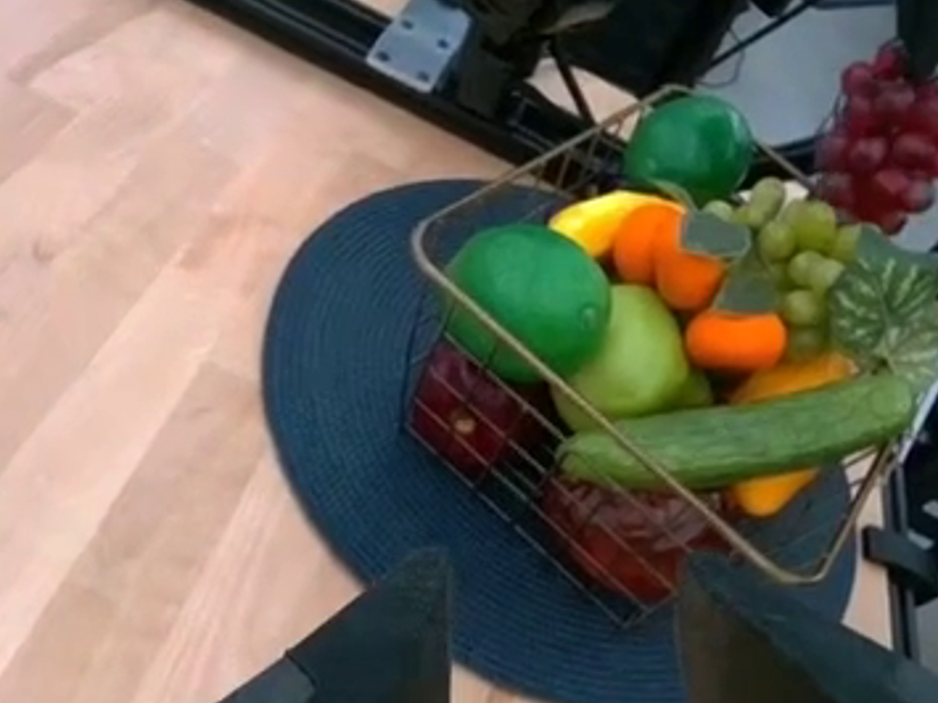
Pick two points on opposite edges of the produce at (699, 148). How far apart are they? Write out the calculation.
True size ≈ 6.6 cm
Endpoints: (638, 127), (748, 165)
Size in pixels = √((748 − 638)² + (165 − 127)²) = 116 px
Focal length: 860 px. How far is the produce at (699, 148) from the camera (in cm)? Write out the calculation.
Depth = focal length × true size / size in pixels = 860 × 6.6 / 116 = 48.9 cm
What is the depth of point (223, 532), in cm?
38.6
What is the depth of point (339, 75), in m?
0.606
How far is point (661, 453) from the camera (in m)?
0.362
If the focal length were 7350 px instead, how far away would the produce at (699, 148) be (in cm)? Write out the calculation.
Depth = focal length × true size / size in pixels = 7350 × 6.6 / 116 = 418.2 cm
